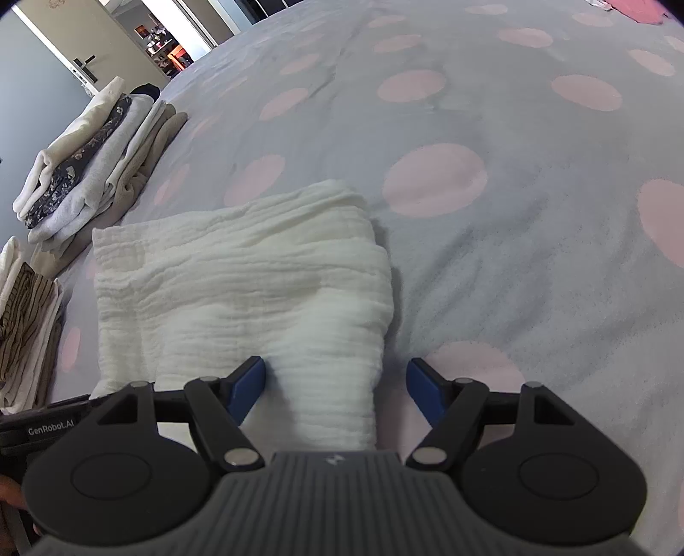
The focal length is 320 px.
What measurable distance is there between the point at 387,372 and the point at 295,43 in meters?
0.69

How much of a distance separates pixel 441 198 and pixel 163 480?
0.681 feet

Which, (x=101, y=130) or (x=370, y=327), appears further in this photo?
(x=101, y=130)

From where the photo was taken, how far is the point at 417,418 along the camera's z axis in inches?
5.68

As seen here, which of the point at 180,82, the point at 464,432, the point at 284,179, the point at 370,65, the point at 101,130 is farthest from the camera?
the point at 180,82

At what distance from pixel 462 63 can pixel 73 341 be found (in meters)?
0.64

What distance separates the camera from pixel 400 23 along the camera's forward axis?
39.4 centimetres

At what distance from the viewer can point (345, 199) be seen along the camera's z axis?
6.48 inches

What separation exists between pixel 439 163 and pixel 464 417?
0.19 meters

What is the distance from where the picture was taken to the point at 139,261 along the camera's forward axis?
0.635 feet

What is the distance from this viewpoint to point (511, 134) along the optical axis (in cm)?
20.0

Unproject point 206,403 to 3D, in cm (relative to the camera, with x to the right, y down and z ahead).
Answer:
(-3.5, 3.0, 7.5)

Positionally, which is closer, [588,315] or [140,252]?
[588,315]

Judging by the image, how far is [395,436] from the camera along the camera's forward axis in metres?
0.14

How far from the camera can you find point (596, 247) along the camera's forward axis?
0.14 meters

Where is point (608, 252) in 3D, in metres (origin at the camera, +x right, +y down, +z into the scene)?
(0.154, -0.021, 0.134)

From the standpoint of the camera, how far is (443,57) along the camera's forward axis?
0.948ft
